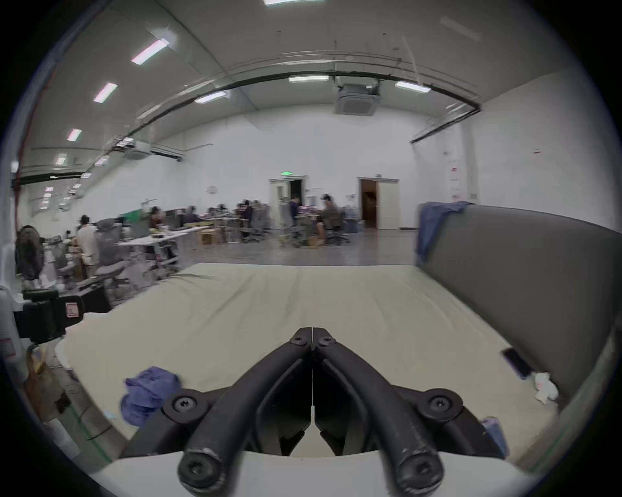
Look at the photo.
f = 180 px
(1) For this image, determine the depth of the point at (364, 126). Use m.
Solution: That's 6.19 meters.
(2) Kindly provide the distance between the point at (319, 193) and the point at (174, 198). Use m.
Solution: The distance is about 7.09 meters.
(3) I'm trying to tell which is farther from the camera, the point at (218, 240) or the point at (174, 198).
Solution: The point at (174, 198).
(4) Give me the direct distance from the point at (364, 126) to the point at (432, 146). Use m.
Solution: Around 3.18 meters.
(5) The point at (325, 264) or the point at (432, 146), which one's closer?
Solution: The point at (325, 264) is nearer.
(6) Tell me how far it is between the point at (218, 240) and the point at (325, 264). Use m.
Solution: roughly 3.72 meters
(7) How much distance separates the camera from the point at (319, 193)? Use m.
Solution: The depth is 6.95 meters.
